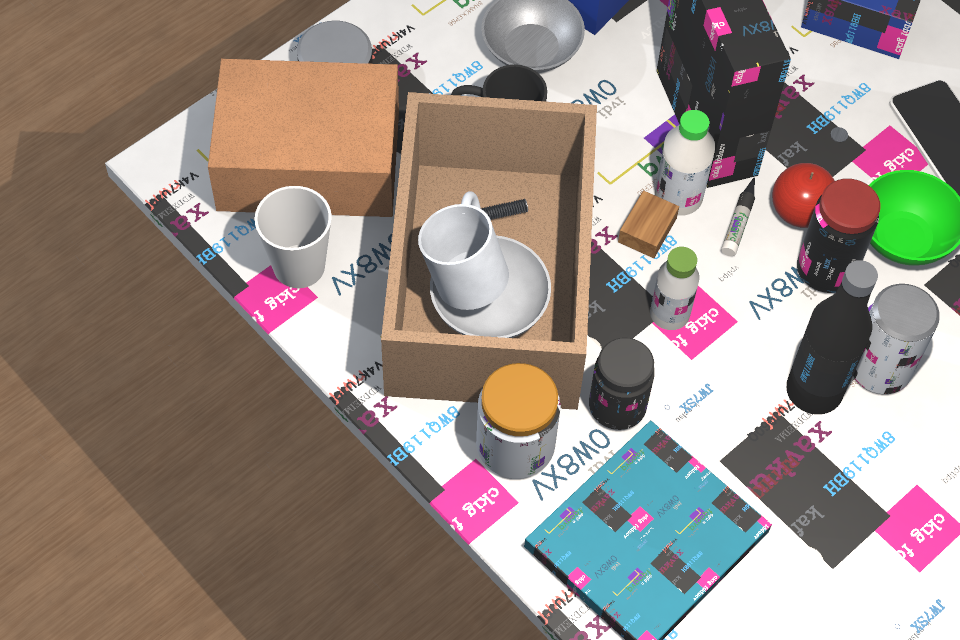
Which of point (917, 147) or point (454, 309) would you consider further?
point (917, 147)

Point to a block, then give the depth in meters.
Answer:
(648, 224), 1.902 meters

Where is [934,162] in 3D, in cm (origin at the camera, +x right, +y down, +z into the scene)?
(50.8, -17.6, 197.2)

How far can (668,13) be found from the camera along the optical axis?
194.0 centimetres

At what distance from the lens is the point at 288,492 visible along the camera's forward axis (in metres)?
2.674

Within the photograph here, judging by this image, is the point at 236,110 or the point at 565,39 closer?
the point at 236,110

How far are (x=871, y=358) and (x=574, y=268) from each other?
1.046ft

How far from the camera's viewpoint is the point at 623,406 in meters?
1.756

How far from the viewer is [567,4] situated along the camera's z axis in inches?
80.36

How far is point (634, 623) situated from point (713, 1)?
639 millimetres

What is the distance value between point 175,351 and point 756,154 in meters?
1.188

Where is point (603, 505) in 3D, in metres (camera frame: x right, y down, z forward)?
(0.122, 0.183, 1.742)

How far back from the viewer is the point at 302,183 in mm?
1876

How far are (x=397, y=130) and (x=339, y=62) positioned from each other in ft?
0.336

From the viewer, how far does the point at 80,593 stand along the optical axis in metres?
2.587

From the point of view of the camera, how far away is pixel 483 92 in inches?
75.64

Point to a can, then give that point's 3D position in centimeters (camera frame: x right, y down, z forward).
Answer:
[897,338], at (41.0, 1.8, 173.2)

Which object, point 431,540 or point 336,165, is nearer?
point 336,165

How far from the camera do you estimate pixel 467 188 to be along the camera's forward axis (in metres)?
1.947
